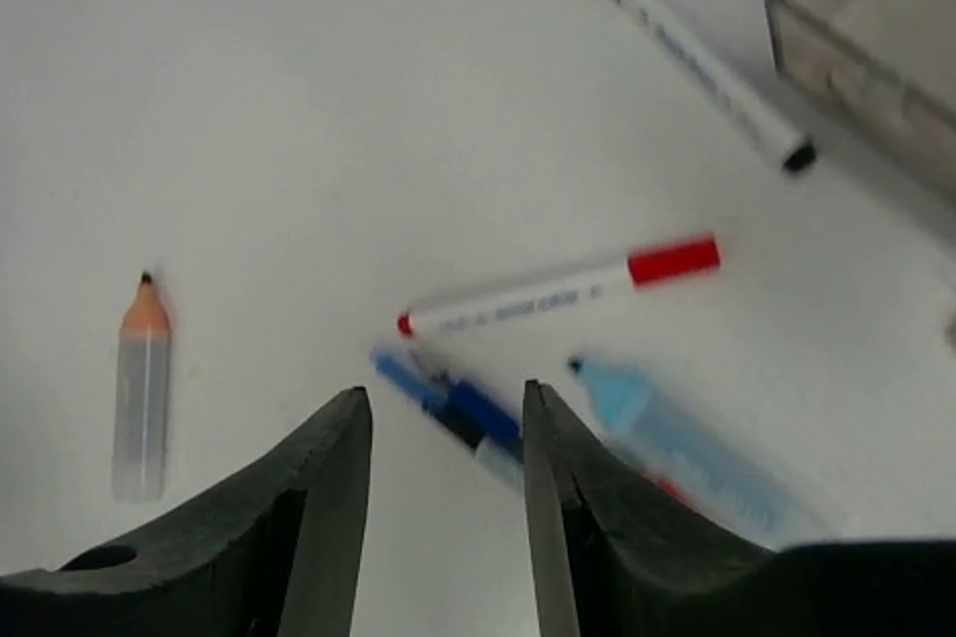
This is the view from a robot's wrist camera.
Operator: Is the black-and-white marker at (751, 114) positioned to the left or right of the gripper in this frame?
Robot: Right.
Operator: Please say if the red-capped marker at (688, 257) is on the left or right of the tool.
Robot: Right.
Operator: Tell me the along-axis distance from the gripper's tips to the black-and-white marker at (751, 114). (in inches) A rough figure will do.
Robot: 5 in.
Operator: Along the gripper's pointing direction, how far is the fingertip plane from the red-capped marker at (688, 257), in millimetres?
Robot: 105 mm.
